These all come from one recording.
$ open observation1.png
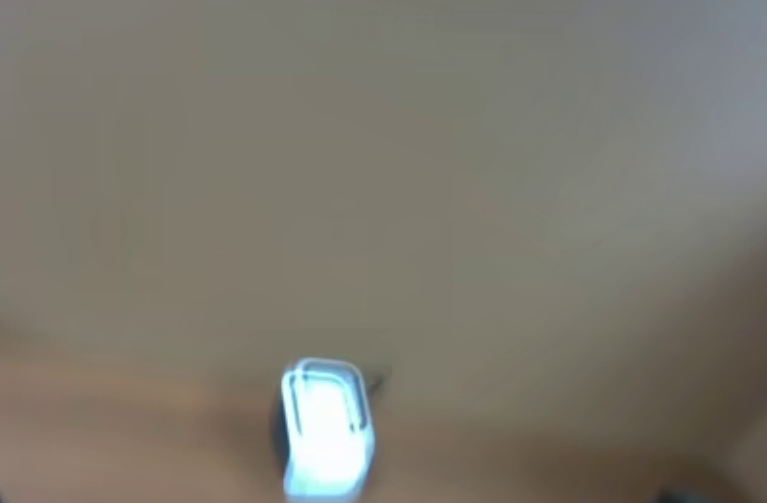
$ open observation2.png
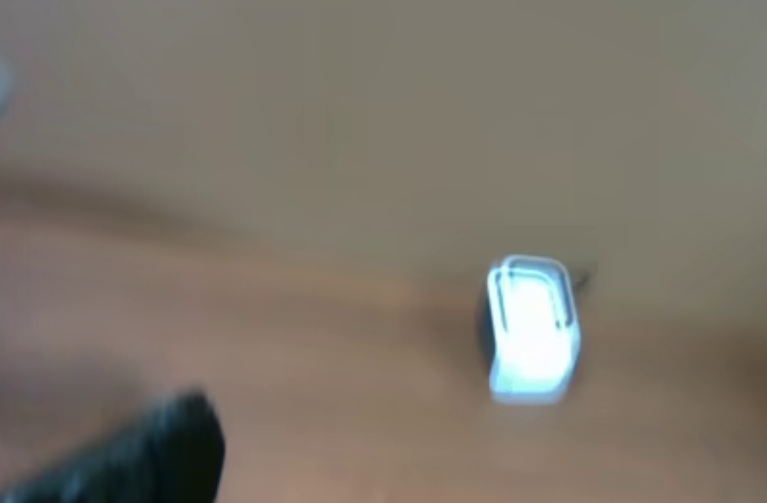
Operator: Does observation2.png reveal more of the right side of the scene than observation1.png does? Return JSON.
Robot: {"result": "no"}
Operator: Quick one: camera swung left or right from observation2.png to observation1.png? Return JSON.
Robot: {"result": "right"}
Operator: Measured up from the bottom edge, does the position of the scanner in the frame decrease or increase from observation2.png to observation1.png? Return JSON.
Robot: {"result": "decrease"}
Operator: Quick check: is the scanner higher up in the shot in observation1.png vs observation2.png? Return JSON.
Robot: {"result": "no"}
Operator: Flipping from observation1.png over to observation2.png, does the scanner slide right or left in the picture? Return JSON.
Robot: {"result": "right"}
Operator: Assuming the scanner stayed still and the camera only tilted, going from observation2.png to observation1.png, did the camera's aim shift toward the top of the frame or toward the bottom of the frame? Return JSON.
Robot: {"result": "toward the top of the frame"}
